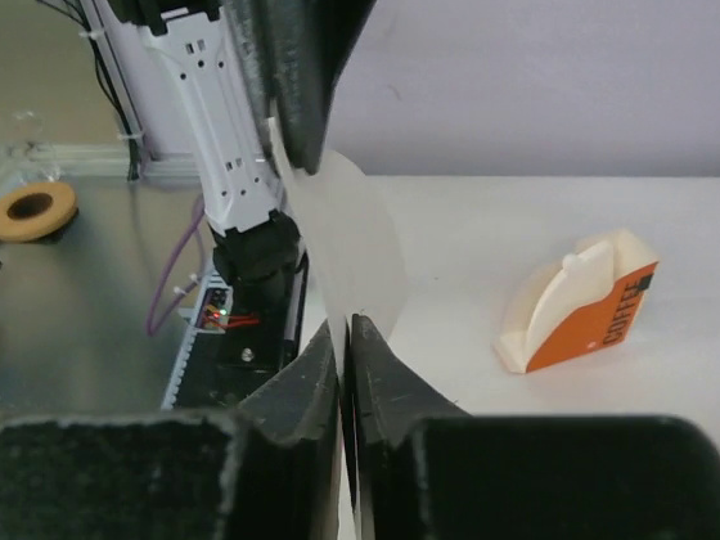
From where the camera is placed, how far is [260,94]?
0.382ft

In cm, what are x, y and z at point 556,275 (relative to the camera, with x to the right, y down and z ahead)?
(21.0, 0.6, 54.2)

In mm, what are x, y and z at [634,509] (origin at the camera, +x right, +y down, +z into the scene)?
(17, 15, 31)

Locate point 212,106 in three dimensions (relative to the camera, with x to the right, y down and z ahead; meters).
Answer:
(-0.128, -0.143, 0.433)

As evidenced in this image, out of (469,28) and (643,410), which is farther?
(469,28)

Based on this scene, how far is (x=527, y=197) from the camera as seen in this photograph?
765 millimetres

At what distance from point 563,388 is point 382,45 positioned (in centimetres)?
50.7

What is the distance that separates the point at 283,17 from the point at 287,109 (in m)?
0.020

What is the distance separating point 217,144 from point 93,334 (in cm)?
31.0

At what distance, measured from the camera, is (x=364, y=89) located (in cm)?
75.1

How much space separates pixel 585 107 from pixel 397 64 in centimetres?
28.9

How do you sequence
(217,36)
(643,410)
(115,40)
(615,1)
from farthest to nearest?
(115,40)
(615,1)
(643,410)
(217,36)

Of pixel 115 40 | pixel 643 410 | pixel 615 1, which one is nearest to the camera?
pixel 643 410

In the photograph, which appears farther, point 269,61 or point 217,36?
point 217,36

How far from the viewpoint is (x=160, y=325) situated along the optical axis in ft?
1.990

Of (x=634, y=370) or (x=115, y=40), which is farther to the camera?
(x=115, y=40)

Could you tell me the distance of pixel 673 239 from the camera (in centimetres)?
69.8

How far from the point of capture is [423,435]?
0.034 metres

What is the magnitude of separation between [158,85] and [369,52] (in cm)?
33.1

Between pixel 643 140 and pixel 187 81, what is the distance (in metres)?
0.696

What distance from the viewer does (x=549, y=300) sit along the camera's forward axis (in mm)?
537

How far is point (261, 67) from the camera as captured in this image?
0.114m

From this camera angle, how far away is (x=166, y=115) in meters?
0.802
